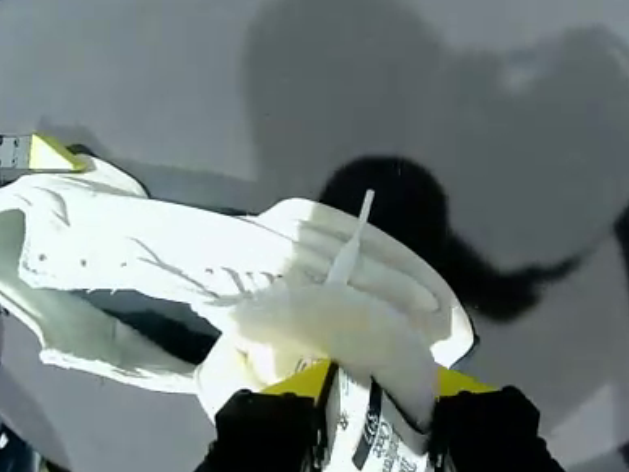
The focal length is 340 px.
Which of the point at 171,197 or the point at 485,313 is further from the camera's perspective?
the point at 171,197

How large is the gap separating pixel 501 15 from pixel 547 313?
0.615 ft

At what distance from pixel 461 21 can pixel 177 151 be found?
18.4 cm

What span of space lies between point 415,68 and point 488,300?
0.14 metres

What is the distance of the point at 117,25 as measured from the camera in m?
0.19

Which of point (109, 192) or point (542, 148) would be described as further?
point (109, 192)

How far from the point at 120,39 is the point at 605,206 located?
350 millimetres

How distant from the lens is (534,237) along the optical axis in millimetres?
168

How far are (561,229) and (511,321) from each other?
0.06 m

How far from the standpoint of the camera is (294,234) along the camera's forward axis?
16.7cm

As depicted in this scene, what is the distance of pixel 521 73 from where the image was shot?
15.5cm

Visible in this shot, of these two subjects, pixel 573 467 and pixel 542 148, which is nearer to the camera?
pixel 542 148

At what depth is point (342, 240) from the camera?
16.0 cm

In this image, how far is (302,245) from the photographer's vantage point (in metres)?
0.17

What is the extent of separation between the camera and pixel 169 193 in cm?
20.0

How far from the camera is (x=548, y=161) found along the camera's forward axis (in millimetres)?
160

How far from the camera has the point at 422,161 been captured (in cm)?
17.3

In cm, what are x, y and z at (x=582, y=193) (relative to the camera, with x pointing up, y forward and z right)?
(2.6, 15.8, 15.8)

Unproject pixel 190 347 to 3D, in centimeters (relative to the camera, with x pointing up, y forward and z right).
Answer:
(-7.4, 21.5, -8.6)

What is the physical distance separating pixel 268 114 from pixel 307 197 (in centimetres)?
5.2

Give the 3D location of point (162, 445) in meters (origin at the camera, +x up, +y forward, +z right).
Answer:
(-0.176, 0.237, -0.140)
